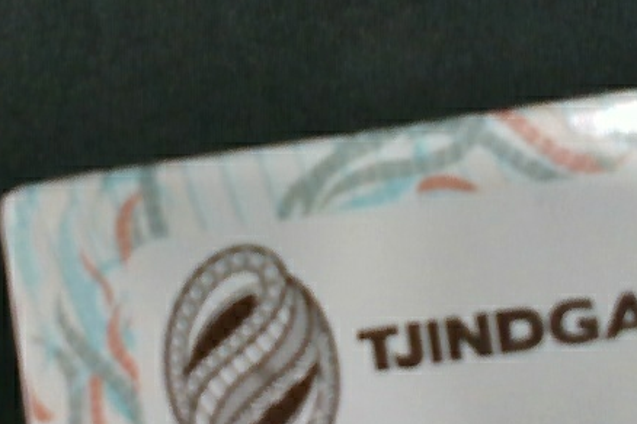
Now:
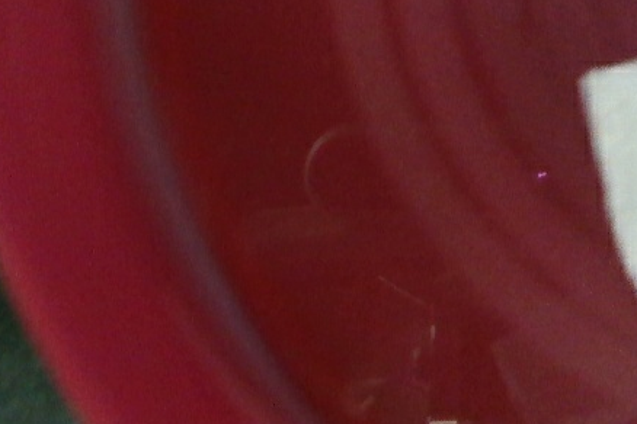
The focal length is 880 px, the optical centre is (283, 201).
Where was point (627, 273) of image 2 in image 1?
out of view
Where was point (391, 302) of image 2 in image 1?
out of view
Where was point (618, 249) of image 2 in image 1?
out of view
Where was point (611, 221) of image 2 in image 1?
out of view
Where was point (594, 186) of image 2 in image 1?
out of view
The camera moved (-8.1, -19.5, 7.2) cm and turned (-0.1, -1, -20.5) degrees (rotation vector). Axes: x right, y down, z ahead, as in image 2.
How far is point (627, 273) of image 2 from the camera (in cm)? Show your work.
Same point in image 1: out of view, so can't triangulate
Estimated depth ≈ 9.5 cm
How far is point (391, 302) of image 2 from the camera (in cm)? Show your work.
Same point in image 1: out of view, so can't triangulate
Estimated depth ≈ 9.6 cm
